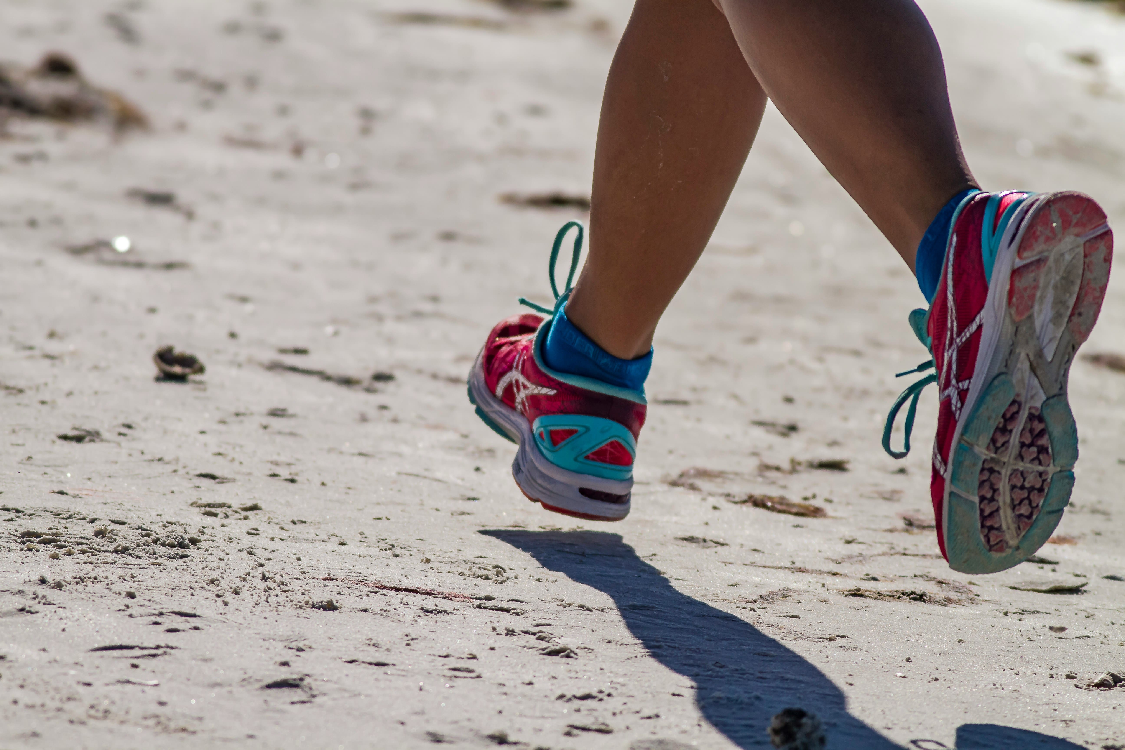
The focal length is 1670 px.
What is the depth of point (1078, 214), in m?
1.024
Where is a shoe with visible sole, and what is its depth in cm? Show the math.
Position in the image: (1008, 370)
Edges: (978, 572), (1032, 194)
Apparent size = sqrt((1032 - 978)**2 + (572 - 194)**2) = 382 px
Physical size ~ 23.8 cm
Distance from the camera = focal length * physical size / apparent size = 1670 * 23.8 / 382 = 104.0 cm
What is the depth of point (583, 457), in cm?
127.8
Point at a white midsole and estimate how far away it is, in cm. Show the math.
Position in the image: (543, 469)
Edges: (469, 388), (615, 518)
Apparent size = sqrt((615 - 469)**2 + (518 - 388)**2) = 195 px
Physical size ~ 15.2 cm
Distance from the camera = focal length * physical size / apparent size = 1670 * 15.2 / 195 = 130.2 cm
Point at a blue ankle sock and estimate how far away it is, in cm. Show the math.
Position in the image: (936, 246)
Edges: (921, 292), (962, 190)
Apparent size = sqrt((962 - 921)**2 + (292 - 190)**2) = 110 px
Physical size ~ 7.0 cm
Distance from the camera = focal length * physical size / apparent size = 1670 * 7.0 / 110 = 106.3 cm
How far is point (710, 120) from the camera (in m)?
1.258
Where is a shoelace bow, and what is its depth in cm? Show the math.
Position in the image: (910, 412)
Edges: (890, 456), (927, 360)
Apparent size = sqrt((927 - 890)**2 + (456 - 360)**2) = 103 px
Physical size ~ 7.5 cm
Distance from the camera = focal length * physical size / apparent size = 1670 * 7.5 / 103 = 121.6 cm
